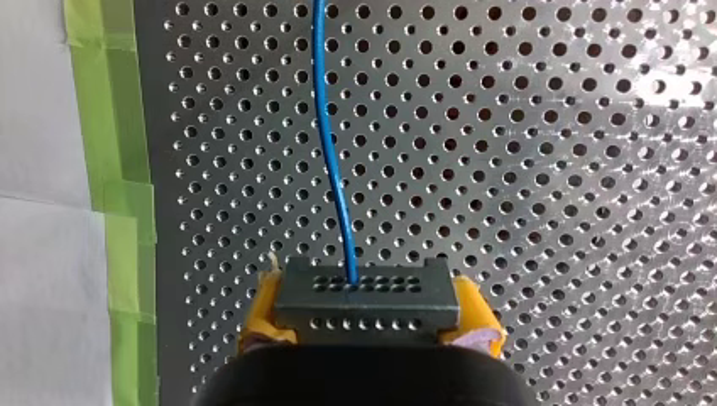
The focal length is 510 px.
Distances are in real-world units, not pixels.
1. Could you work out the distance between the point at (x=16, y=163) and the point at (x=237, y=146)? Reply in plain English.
As the crow flies, the point at (x=16, y=163) to the point at (x=237, y=146) is 7.0 inches.
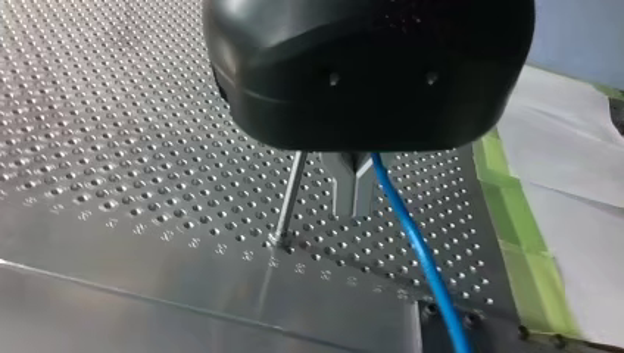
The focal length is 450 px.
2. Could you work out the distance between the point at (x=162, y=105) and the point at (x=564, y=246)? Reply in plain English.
As the crow flies, the point at (x=162, y=105) to the point at (x=564, y=246) is 16.5 inches.
